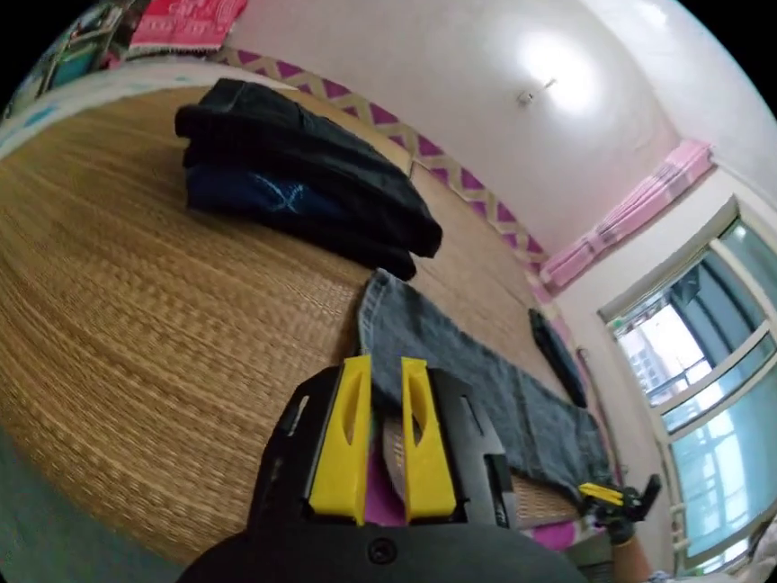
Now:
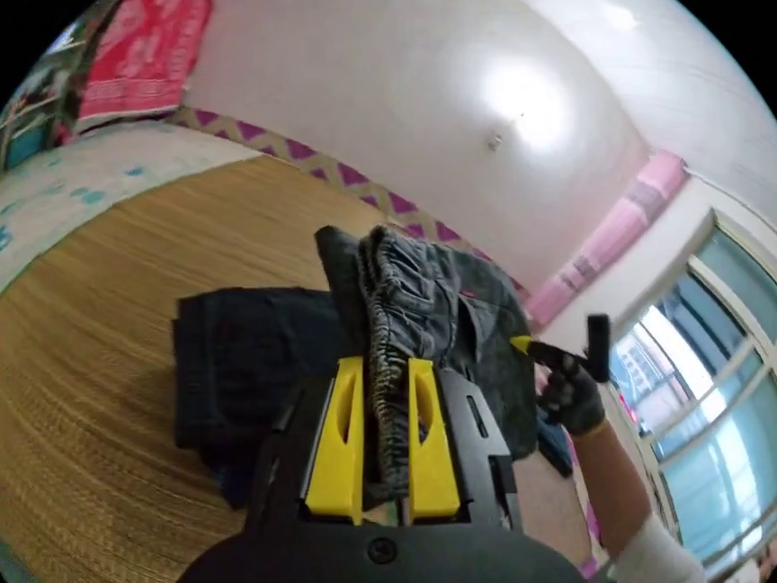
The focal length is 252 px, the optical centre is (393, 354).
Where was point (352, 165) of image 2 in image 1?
[383, 107]
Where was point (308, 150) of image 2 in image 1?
[342, 90]
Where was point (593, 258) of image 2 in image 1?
[615, 227]
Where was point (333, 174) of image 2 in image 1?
[364, 112]
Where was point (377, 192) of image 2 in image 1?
[405, 132]
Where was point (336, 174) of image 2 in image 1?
[367, 113]
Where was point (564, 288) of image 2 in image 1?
[584, 252]
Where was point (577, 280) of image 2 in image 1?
[598, 246]
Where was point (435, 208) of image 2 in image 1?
[462, 155]
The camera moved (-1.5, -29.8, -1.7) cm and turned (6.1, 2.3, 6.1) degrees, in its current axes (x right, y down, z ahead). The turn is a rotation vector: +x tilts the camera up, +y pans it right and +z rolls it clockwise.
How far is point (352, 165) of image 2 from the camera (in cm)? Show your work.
In image 1: (383, 107)
Lens distortion: too large to triangulate
Estimated depth ~ 156.8 cm
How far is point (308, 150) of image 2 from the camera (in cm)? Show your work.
In image 1: (342, 90)
Lens distortion: too large to triangulate
Estimated depth ~ 141.5 cm
